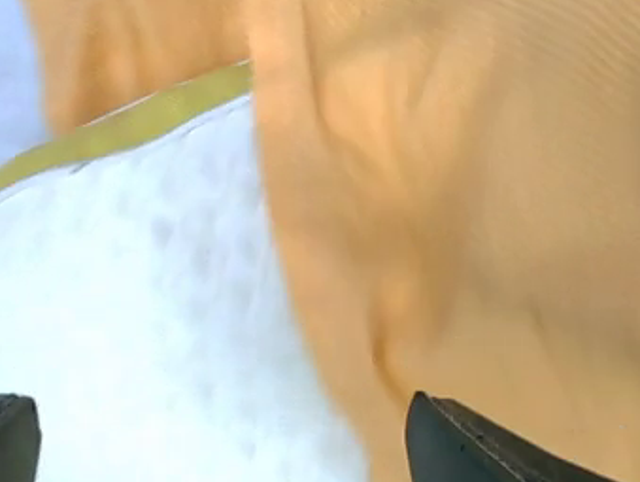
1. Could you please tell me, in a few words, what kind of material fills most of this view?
Soft, wrinkled cloth
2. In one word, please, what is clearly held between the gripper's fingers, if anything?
Nothing
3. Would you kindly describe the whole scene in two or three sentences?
This is a close-up, slightly blurry view of cloth, with wrinkled light orange fabric covering the right side and the top. On the left is a white piece with a yellow-green band along its upper edge. Two dark gripper fingers show at the bottom of the photo.
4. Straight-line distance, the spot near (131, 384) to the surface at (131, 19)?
About 14.8 centimeters
